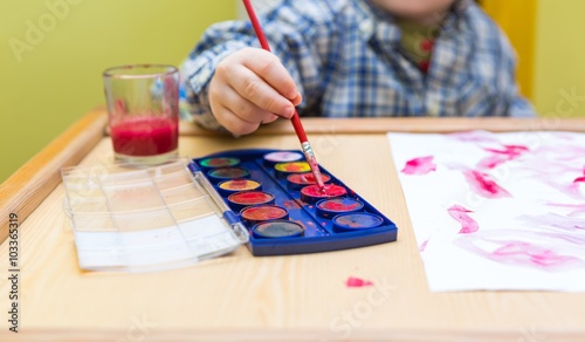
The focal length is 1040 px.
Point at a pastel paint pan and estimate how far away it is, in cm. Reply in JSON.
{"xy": [277, 230], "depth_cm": 57.6}
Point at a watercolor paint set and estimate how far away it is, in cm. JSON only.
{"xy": [213, 211], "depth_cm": 61.5}
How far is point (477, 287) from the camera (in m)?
0.53
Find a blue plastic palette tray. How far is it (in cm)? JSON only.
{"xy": [298, 209], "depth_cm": 61.3}
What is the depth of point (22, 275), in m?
0.55
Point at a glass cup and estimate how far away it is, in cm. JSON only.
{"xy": [143, 113], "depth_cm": 74.3}
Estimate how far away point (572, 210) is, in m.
0.63
